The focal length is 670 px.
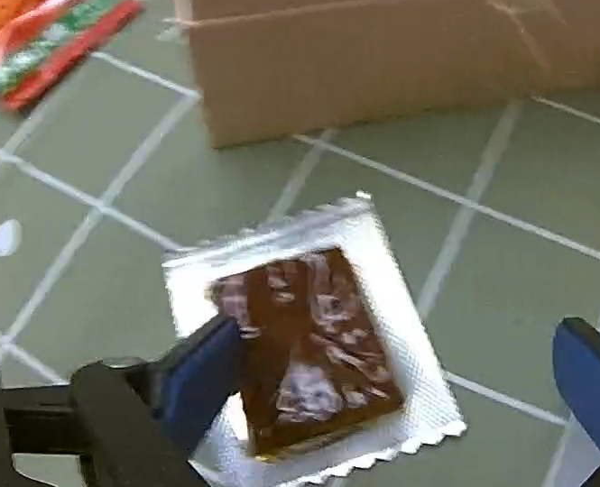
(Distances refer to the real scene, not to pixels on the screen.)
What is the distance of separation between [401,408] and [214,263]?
2.52 inches

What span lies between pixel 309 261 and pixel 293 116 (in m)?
0.05

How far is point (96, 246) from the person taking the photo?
192mm

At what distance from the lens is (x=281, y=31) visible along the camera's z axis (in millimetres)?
168

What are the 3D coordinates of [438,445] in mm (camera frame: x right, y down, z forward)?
(33, 51, 160)

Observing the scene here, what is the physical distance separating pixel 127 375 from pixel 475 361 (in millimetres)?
100

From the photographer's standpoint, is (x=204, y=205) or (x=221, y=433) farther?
(x=204, y=205)

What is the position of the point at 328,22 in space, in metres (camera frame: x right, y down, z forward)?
(0.007, -0.057, 0.168)

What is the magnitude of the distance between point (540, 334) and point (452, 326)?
0.02 m

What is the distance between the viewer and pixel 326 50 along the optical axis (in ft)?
0.58

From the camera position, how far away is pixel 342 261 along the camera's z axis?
18.1cm

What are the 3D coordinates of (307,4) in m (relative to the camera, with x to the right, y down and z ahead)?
(0.001, -0.060, 0.162)

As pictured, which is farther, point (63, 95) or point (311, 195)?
point (63, 95)

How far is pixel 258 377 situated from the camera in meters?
0.17

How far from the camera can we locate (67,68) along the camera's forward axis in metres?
0.23

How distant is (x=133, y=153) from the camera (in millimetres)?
207

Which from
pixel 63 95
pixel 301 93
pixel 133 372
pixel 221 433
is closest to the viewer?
pixel 133 372

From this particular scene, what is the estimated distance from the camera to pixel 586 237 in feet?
0.60

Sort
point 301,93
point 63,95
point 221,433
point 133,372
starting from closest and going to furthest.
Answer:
point 133,372
point 221,433
point 301,93
point 63,95

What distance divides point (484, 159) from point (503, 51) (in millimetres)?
33

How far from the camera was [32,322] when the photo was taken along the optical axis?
18.2 centimetres

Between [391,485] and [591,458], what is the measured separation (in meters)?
0.05

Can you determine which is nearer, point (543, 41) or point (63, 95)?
point (543, 41)
